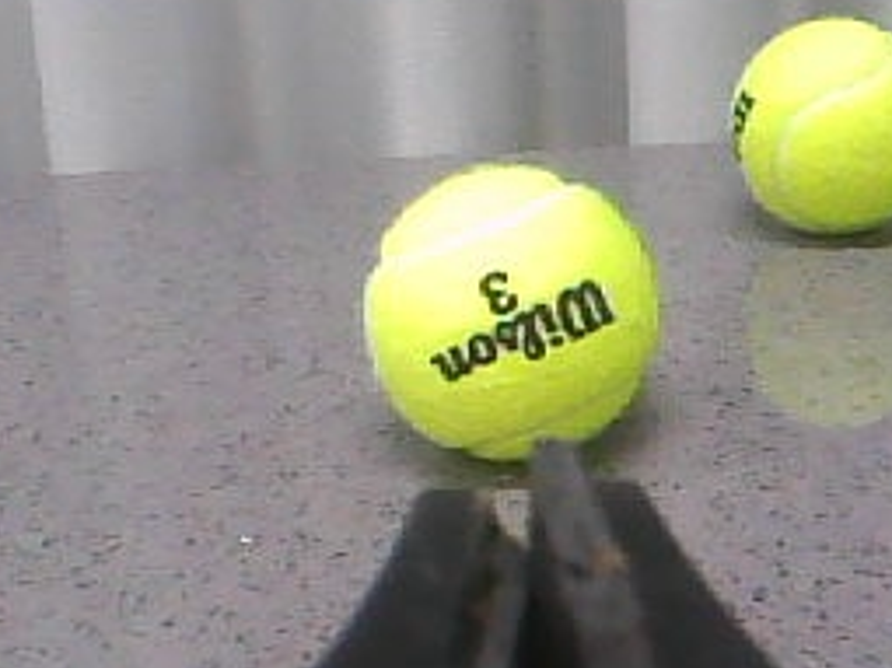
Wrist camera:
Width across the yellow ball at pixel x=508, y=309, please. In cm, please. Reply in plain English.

I'd estimate 6.7 centimetres.

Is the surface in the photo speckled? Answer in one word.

Yes

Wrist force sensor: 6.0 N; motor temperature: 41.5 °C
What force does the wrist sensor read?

The wrist force sensor reads 6.0 N.

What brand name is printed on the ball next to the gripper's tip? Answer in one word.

Wilson

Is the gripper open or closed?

The gripper looks closed, or nearly so.

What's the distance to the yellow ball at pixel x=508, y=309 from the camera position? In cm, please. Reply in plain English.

About 37.1 centimetres from the camera.

